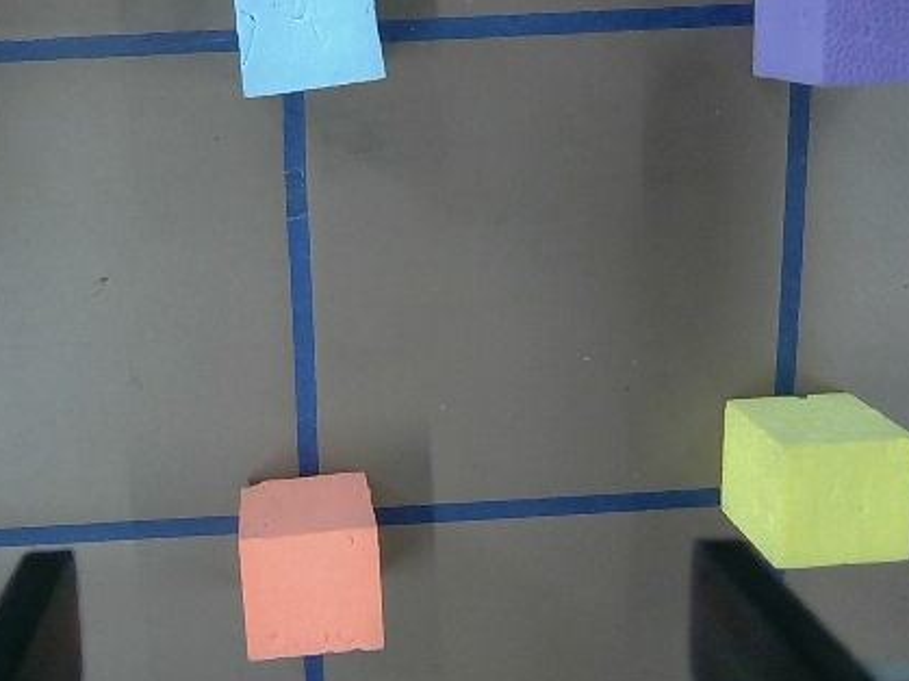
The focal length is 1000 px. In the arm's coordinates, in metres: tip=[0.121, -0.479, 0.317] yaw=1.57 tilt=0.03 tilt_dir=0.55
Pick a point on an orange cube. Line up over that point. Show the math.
Orange cube: at (311, 562)
Spot straight below the gripper: (319, 243)
Offset right in the picture ≈ -0.008 m
Offset up in the picture ≈ -0.134 m
Picture right, in the arm's axes = (cos(yaw), sin(yaw)) = (cos(1.57), sin(1.57)) = (0.001, 1.000)
Picture up, in the arm's axes = (-sin(yaw), cos(yaw)) = (-1.000, 0.001)
Move = offset right × picture right + offset up × picture up = -0.008 × (0.001, 1.000) + (-0.134) × (-1.000, 0.001) = (0.134, -0.008) m
Target = tip + move = (0.121, -0.479) + (0.134, -0.008) = (0.255, -0.487) m
Distance to move = √(0.134² + (-0.008)²) = 0.134 m
Lined up before the move (within 0.02 m)? 0.134 ≥ 0.02, so no
